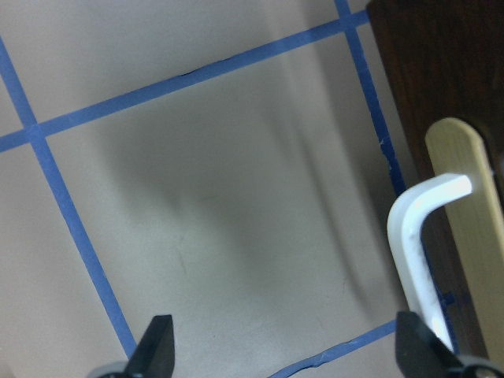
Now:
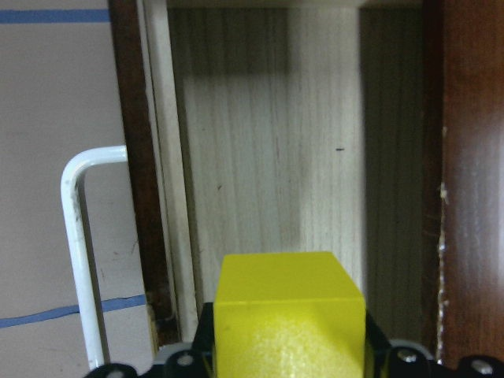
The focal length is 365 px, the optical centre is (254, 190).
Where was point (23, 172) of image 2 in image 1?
[222, 236]
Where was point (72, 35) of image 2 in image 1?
[238, 82]
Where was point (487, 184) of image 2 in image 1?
out of view
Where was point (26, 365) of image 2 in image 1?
out of view
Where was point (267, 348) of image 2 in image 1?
out of view
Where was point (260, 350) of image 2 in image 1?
out of view
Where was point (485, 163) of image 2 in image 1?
out of view
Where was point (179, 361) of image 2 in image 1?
on the gripper
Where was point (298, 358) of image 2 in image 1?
out of view
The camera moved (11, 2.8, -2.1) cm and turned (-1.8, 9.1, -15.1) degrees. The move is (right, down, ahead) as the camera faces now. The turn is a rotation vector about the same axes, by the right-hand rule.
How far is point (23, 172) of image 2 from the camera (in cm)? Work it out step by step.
Match in image 1: (222, 236)
Lens distortion: small
Corrected for the turn = (222, 236) rotated by (1.8, -9.1, 15.1) degrees = (153, 208)
Disparity in x = 153 - 23 = 130 px
Pixels from centre = 153 - 254 = -101 px
Depth = (focal length × move right - pixels from centre × move ahead) / disparity = (365 × 11 - (-101) × (-2.1)) / 130 = (4015 - 212.1) / 130 = 3802.9 / 130 = 29.3 cm
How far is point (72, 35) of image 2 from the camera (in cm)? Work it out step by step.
Match in image 1: (238, 82)
Lens distortion: small
Corrected for the turn = (238, 82) rotated by (1.8, -9.1, 15.1) degrees = (210, 60)
Disparity in x = 210 - 72 = 138 px
Pixels from centre = 210 - 254 = -44 px
Depth = (focal length × move right - pixels from centre × move ahead) / disparity = (365 × 11 - (-44) × (-2.1)) / 138 = (4015 - 92.4) / 138 = 3922.6 / 138 = 28.4 cm
